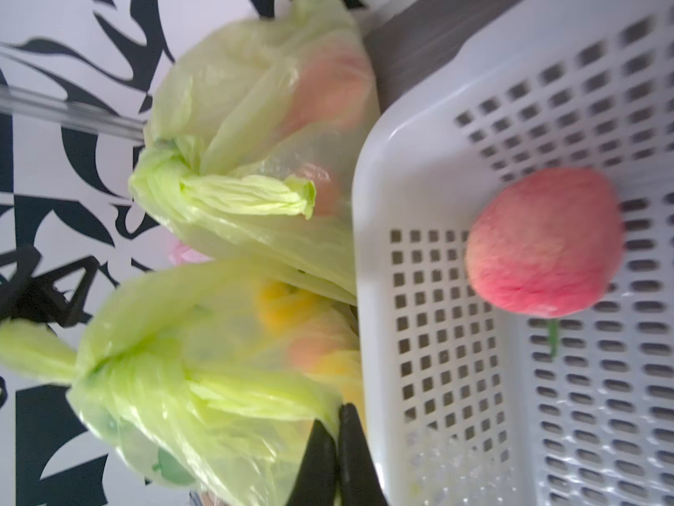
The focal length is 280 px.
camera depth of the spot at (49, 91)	49 cm
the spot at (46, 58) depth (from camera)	41 cm
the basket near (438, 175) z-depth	15 cm
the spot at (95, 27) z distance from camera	35 cm
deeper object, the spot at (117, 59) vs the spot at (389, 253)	the spot at (117, 59)
